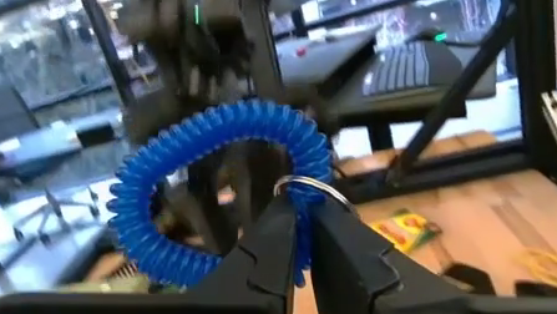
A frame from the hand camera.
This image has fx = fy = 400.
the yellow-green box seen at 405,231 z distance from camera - 21 inches
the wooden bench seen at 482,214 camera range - 21 inches
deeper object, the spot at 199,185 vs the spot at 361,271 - the spot at 199,185
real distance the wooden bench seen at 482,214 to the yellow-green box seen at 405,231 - 4 inches
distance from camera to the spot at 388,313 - 2 inches
